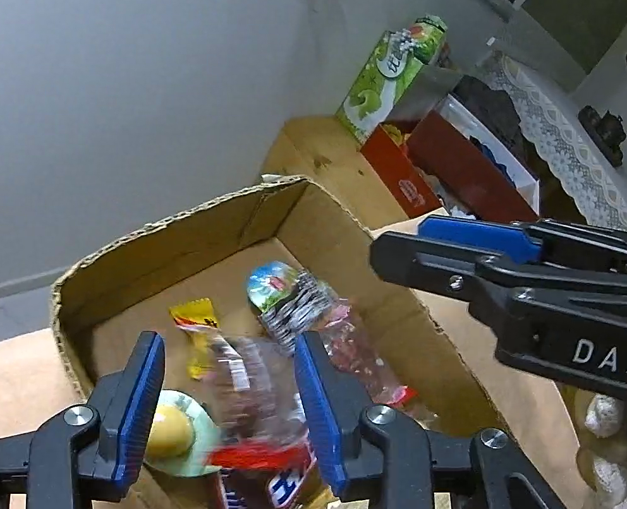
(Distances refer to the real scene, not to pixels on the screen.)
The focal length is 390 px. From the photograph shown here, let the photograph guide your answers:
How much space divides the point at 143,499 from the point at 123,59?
0.526 m

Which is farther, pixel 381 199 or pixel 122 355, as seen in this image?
pixel 381 199

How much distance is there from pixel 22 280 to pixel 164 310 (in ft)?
2.476

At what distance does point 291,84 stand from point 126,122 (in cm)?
32.0

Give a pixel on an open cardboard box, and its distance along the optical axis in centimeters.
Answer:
(174, 227), 17.3 centimeters

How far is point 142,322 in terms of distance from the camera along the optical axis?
19.6cm

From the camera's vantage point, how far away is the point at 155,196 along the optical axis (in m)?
0.752

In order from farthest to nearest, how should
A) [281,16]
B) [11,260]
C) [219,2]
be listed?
1. [11,260]
2. [281,16]
3. [219,2]

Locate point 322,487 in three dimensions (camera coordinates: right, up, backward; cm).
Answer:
(1.0, -11.8, -17.3)

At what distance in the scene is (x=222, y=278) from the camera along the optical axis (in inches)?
9.23

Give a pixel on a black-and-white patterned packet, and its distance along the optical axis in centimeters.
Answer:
[294, 309], 21.7 centimeters

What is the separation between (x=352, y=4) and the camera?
0.585 meters

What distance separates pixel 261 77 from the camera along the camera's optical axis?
633 millimetres

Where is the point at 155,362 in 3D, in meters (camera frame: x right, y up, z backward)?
(-0.044, -0.032, -0.101)

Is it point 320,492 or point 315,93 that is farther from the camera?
point 315,93

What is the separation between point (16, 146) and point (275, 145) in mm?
533

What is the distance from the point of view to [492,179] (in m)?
0.700

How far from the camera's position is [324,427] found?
0.082 metres

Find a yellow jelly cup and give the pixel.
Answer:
(168, 432)

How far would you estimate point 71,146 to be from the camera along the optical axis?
505mm
